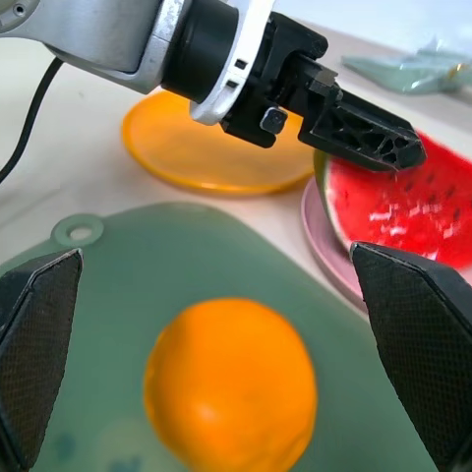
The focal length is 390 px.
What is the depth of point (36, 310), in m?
0.070
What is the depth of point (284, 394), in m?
0.139
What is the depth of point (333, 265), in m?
0.252
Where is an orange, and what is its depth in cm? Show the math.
Pixel: (230, 385)
Edge pixels: (144, 385), (316, 385)
Apparent size = 316 - 144 = 172 px
Actual size ≈ 6.7 cm
Depth = focal length · actual size / apparent size = 390 · 6.7 / 172 = 15.2 cm
